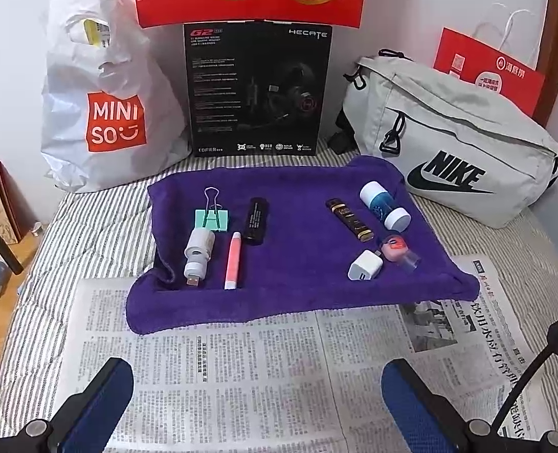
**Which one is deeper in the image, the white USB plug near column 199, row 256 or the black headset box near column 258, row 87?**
black headset box

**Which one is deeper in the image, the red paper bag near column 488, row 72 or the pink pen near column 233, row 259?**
red paper bag

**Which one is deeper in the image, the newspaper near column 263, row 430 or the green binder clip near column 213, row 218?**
green binder clip

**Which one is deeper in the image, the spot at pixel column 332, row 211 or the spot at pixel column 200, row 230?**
spot at pixel column 332, row 211

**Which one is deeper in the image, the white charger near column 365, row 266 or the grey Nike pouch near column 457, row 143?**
grey Nike pouch

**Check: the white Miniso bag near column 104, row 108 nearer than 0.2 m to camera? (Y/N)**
N

